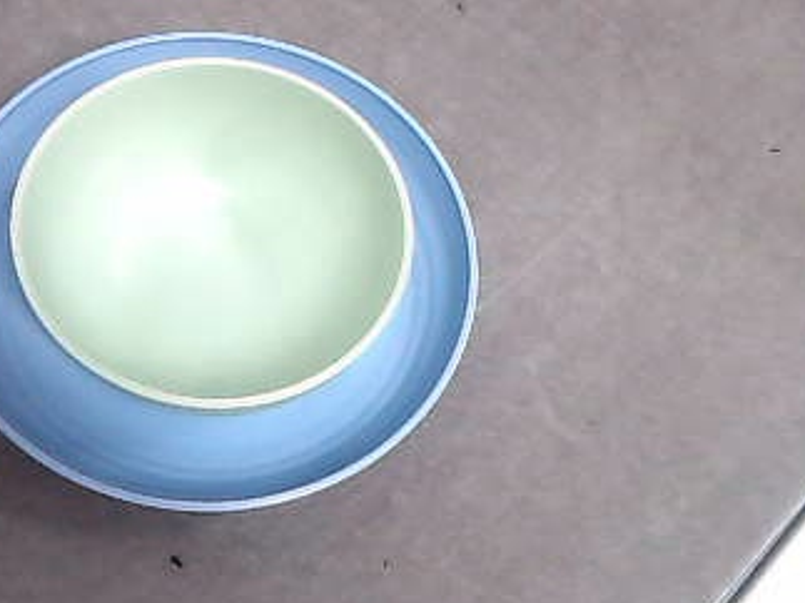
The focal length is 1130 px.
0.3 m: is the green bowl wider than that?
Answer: No
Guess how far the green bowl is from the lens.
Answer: 0.455 m
